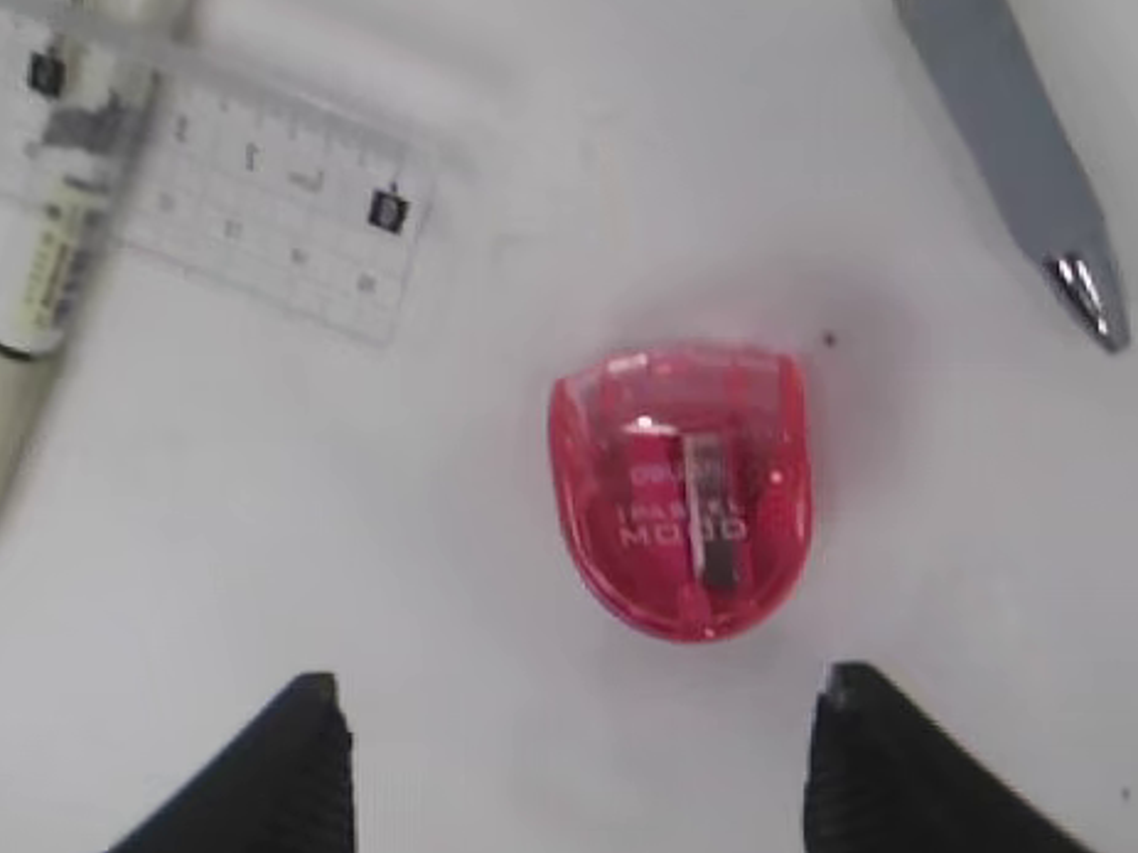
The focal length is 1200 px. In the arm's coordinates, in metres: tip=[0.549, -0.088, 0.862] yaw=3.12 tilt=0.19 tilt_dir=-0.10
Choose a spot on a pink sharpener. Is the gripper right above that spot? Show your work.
Pink sharpener: at (684, 490)
Going straight down, the gripper lands at: (638, 481)
Offset right in the image ≈ 0.006 m
Offset up in the image ≈ -0.002 m
Image right, in the arm's axes = (cos(yaw), sin(yaw)) = (cos(3.12), sin(3.12)) = (-1.000, 0.022)
Image up, in the arm's axes = (-sin(yaw), cos(yaw)) = (-0.022, -1.000)
Move = offset right × image right + offset up × image up = 0.006 × (-1.000, 0.022) + (-0.002) × (-0.022, -1.000) = (-0.006, 0.002) m
Target = tip + move = (0.549, -0.088) + (-0.006, 0.002) = (0.543, -0.086) m
Distance to move = √((-0.006)² + 0.002²) = 0.006 m
Lined up (within 0.02 m)? 0.006 < 0.02, so yes
